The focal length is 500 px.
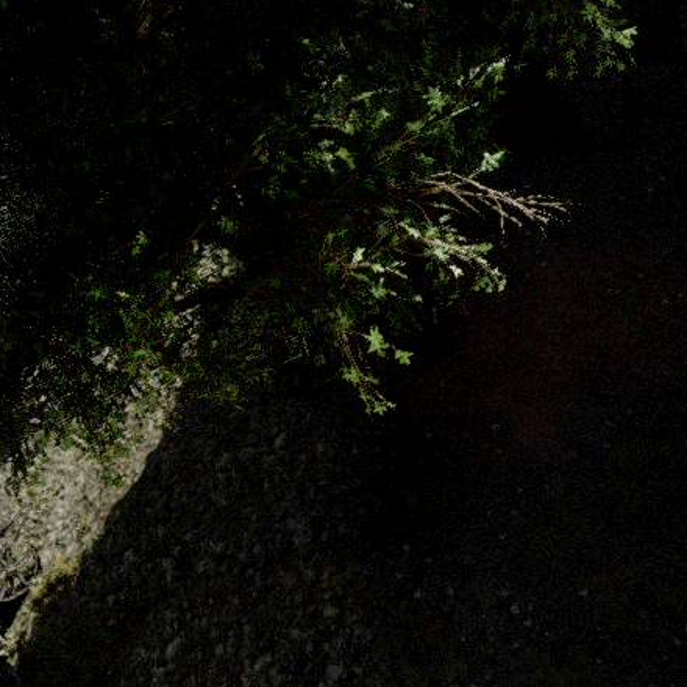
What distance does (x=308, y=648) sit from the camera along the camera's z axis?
6.94 meters

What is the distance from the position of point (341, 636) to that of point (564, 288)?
20.8 ft

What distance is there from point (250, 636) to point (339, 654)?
5.16ft

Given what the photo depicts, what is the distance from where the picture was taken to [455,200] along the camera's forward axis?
11.0 meters

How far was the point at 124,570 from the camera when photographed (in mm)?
9279

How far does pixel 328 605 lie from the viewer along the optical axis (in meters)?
7.20

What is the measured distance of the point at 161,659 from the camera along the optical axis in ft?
25.9

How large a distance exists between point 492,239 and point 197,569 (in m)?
8.15

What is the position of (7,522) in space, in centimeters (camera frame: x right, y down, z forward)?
(-801, 427, 1099)

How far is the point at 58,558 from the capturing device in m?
9.96

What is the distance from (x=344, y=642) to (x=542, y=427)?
4113 millimetres

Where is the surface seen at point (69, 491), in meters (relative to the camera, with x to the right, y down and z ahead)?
(-6.61, 3.57, 11.29)

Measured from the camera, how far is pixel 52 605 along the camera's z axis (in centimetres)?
954

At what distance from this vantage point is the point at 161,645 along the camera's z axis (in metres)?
8.05

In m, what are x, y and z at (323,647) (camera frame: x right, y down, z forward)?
(-0.30, 4.31, 6.89)

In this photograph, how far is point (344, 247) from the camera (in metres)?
2.66
